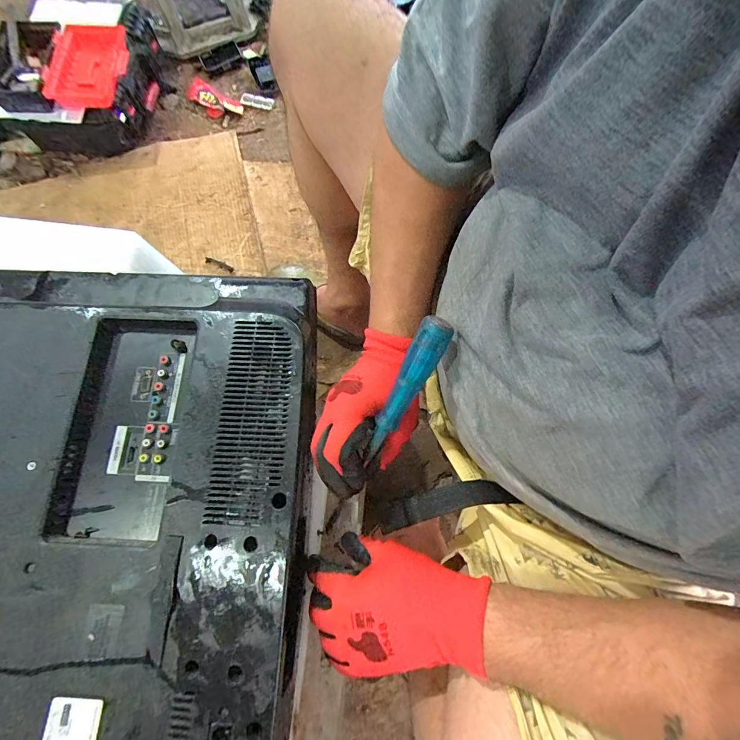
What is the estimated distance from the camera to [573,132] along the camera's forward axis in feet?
0.664

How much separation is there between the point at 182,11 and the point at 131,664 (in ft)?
4.512

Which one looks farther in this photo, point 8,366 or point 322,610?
point 8,366

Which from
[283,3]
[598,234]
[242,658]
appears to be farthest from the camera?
[283,3]

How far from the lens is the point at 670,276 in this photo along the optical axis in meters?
0.197

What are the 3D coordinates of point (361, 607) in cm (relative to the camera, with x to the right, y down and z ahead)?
(-0.7, 18.3, 29.2)

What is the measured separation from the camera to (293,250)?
82.0 centimetres

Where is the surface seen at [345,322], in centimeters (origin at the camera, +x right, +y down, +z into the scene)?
(-4.6, -8.9, 71.0)

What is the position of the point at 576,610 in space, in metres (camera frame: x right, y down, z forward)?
(0.141, 0.164, 0.258)

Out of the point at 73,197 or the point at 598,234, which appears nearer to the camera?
the point at 598,234

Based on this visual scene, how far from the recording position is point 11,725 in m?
0.287

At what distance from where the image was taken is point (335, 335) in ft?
2.422

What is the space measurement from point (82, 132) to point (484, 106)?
96.9cm

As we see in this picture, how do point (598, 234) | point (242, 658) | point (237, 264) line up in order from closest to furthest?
1. point (598, 234)
2. point (242, 658)
3. point (237, 264)

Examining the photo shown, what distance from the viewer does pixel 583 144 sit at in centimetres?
20.1

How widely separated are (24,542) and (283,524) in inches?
8.86

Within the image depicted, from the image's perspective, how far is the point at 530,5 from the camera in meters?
0.214

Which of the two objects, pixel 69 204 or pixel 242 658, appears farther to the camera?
pixel 69 204

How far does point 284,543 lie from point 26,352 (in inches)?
12.51

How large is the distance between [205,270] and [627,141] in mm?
782

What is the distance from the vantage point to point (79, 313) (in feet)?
1.251

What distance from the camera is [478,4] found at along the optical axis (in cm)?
22.6

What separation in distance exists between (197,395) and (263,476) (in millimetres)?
105
